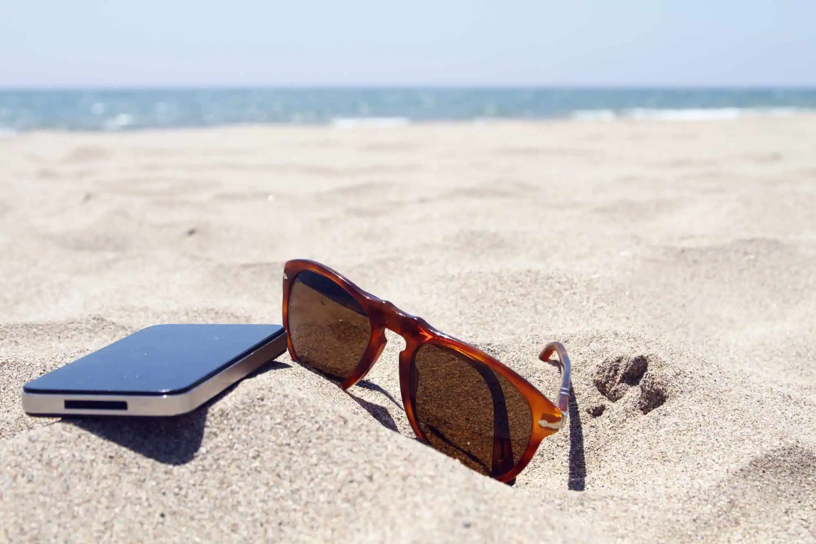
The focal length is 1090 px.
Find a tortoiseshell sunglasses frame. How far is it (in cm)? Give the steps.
Location: (435, 337)
Endpoints: (283, 281), (564, 423)
Apparent size = √((564 − 283)² + (423 − 281)²) = 315 px
Real size ≈ 13.1 cm
Distance = focal length × real size / apparent size = 1090 × 13.1 / 315 = 45.3 cm
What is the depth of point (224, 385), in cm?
40.6
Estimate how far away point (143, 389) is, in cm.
38.1
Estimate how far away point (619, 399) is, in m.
0.495
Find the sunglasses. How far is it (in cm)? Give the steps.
Location: (427, 371)
Endpoints: (283, 291), (542, 438)
Apparent size = √((542 − 283)² + (438 − 291)²) = 298 px
Real size ≈ 12.3 cm
Distance = focal length × real size / apparent size = 1090 × 12.3 / 298 = 45.0 cm
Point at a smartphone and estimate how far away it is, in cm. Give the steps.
Location: (155, 371)
Endpoints: (23, 403), (284, 339)
Apparent size = √((284 − 23)² + (403 − 339)²) = 269 px
Real size ≈ 9.9 cm
Distance = focal length × real size / apparent size = 1090 × 9.9 / 269 = 40.1 cm
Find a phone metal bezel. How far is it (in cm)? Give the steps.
Location: (159, 402)
Endpoints: (29, 414), (284, 350)
Apparent size = √((284 − 29)² + (414 − 350)²) = 263 px
Real size ≈ 9.3 cm
Distance = focal length × real size / apparent size = 1090 × 9.3 / 263 = 38.5 cm
